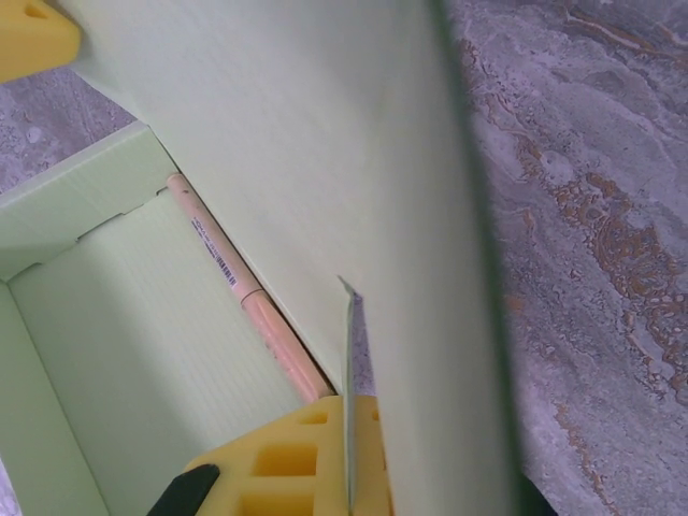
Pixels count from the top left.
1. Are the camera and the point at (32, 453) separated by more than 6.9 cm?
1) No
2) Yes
2
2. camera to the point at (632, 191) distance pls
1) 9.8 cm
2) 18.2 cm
2
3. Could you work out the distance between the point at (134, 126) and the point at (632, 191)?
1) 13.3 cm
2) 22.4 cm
2
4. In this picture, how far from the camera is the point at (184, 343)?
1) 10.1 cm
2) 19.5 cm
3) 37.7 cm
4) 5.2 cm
2
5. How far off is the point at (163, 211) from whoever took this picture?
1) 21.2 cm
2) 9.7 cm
1
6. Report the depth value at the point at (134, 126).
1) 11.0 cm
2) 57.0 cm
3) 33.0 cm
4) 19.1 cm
4
